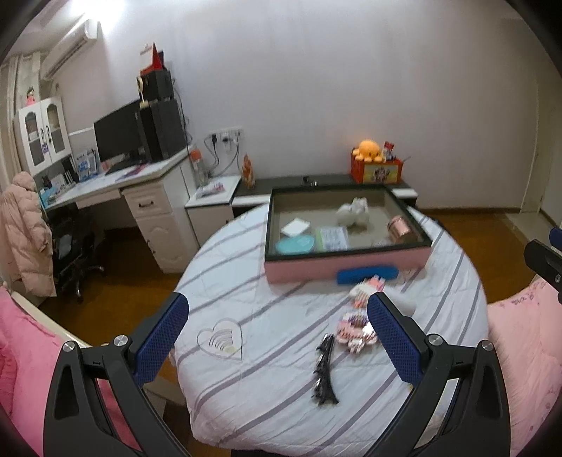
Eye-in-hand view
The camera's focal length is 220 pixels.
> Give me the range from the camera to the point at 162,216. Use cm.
111.0 centimetres
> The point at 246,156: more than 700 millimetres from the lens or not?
yes
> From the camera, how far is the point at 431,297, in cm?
26.1 centimetres
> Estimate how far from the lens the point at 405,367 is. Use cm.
6.1 centimetres
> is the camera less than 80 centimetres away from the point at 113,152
no
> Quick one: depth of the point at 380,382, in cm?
18.2 centimetres
